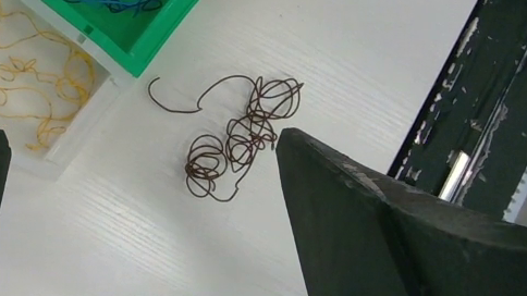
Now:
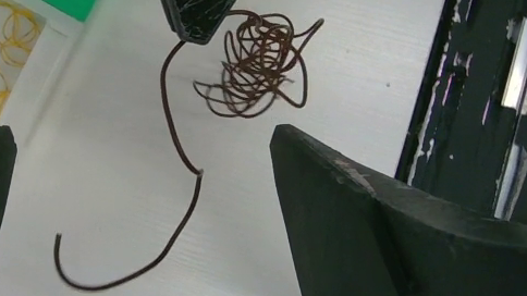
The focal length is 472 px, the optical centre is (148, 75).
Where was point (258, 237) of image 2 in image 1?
[237, 278]
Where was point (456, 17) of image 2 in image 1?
[417, 140]
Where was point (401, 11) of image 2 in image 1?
[380, 125]
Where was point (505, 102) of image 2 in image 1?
hidden
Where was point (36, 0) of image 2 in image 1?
[109, 59]
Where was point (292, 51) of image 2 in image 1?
hidden
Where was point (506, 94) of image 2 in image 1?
hidden
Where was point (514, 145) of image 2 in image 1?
hidden
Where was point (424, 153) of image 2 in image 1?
hidden
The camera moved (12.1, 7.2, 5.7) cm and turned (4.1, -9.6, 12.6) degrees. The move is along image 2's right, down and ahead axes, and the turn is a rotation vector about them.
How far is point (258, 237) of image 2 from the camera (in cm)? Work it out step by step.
Same point in image 1: (237, 278)
Lens distortion: small
With the camera's turn undone = (237, 278) rotated by (-4.1, 9.6, -12.6) degrees = (378, 296)
Shift in x = 378 − 258 = 120 px
Pixels from centre = 378 − 148 = 230 px
Depth = (focal length × move right − pixels from centre × move ahead) / shift = (472 × 12.1 − 230 × 5.7) / 120 = (5711.2 − 1311) / 120 = 4400.2 / 120 = 36.7 cm
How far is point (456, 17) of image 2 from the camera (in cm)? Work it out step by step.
Same point in image 1: (417, 140)
Lens distortion: small
With the camera's turn undone = (417, 140) rotated by (-4.1, 9.6, -12.6) degrees = (550, 107)
Shift in x = 550 − 456 = 94 px
Pixels from centre = 550 − 148 = 402 px
Depth = (focal length × move right − pixels from centre × move ahead) / shift = (472 × 12.1 − 402 × 5.7) / 94 = (5711.2 − 2291.4) / 94 = 3419.8 / 94 = 36.4 cm
